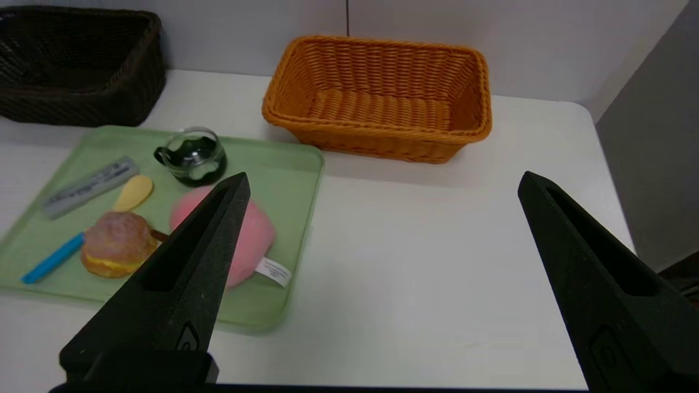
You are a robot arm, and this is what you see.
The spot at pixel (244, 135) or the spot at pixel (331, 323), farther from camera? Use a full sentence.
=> Out of the spot at pixel (244, 135) and the spot at pixel (331, 323), the one further from the camera is the spot at pixel (244, 135).
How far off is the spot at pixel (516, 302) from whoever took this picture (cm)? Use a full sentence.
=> The depth of the spot at pixel (516, 302) is 39.2 cm.
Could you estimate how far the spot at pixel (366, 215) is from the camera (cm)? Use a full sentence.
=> The camera depth at the spot at pixel (366, 215) is 45.9 cm.
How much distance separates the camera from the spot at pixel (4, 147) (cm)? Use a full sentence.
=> The camera is separated from the spot at pixel (4, 147) by 53.6 cm.
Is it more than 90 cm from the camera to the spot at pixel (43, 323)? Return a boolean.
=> False
